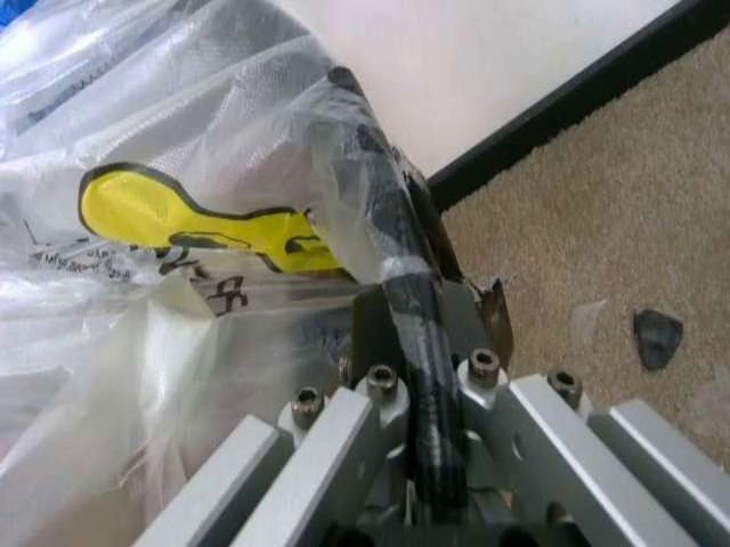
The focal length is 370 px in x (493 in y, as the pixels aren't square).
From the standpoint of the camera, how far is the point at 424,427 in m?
0.09

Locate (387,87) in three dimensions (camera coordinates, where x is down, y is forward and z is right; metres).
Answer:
(-0.145, 0.376, 0.027)

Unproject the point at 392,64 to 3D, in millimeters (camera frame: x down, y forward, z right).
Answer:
(-157, 363, 32)

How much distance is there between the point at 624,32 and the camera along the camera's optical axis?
0.39 meters

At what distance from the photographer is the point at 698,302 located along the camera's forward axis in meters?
0.32

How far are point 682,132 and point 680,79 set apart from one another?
55 mm

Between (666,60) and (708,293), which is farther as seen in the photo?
(666,60)

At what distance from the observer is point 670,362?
320 mm

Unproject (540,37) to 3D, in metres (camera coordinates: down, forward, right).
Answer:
(-0.183, 0.373, 0.183)

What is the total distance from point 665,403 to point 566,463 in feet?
1.11

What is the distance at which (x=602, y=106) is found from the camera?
430 mm

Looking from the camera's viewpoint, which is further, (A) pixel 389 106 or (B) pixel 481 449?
(A) pixel 389 106

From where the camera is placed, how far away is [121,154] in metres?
0.10

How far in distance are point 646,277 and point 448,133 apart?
226mm

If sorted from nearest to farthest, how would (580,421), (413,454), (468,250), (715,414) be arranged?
(580,421) < (413,454) < (715,414) < (468,250)

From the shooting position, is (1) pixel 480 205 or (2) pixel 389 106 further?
(1) pixel 480 205

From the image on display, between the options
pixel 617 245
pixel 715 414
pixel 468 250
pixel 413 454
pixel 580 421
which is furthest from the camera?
pixel 468 250

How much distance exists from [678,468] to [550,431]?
0.065 feet

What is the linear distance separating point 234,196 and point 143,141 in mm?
26

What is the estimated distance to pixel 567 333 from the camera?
36.9cm

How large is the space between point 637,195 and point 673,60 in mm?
135

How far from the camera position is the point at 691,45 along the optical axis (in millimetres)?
399

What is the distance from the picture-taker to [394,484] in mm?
89
